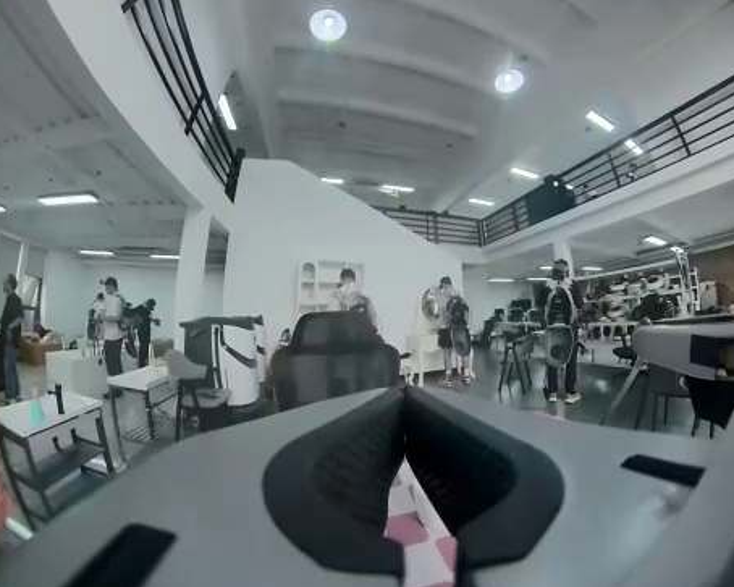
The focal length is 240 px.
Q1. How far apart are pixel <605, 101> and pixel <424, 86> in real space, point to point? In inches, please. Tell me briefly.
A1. The direct distance between pixel <605, 101> and pixel <424, 86> works out to 185.1 in.

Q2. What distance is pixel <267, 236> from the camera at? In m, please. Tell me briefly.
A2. Pixel <267, 236> sits 3.651 m from the camera.

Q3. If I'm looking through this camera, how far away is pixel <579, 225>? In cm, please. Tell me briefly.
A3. The camera is separated from pixel <579, 225> by 342.0 cm.

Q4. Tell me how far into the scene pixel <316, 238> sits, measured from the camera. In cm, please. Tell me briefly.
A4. The range from the camera to pixel <316, 238> is 380.3 cm.

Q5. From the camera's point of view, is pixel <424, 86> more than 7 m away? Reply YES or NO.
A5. NO

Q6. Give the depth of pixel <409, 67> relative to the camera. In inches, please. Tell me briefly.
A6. Seen from the camera, pixel <409, 67> lies at a depth of 157.5 in.

